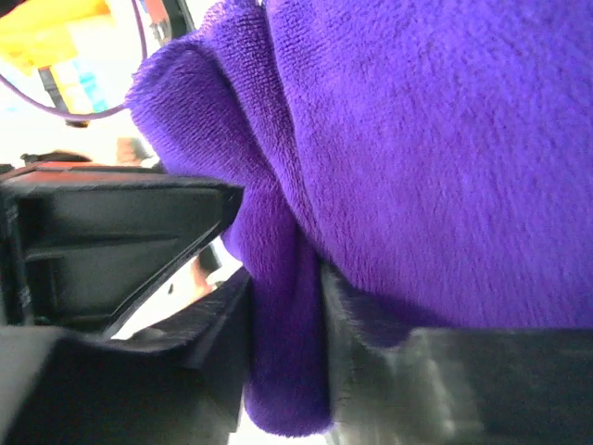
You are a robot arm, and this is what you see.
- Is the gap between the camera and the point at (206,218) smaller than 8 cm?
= No
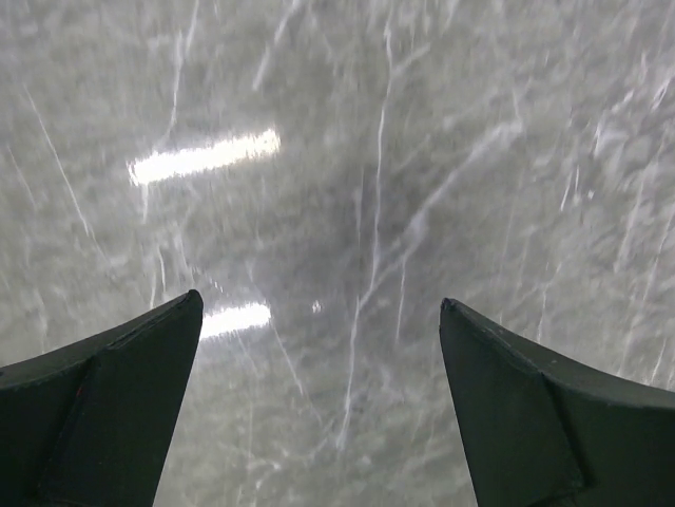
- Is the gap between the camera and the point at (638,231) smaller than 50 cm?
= Yes
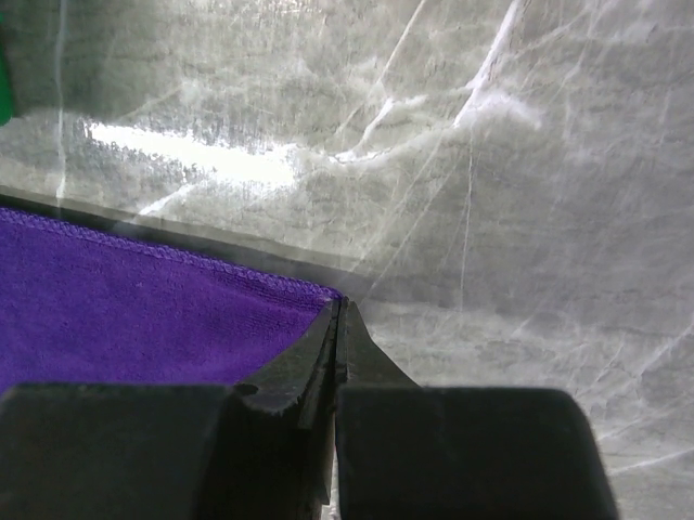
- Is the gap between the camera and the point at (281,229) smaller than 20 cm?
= Yes
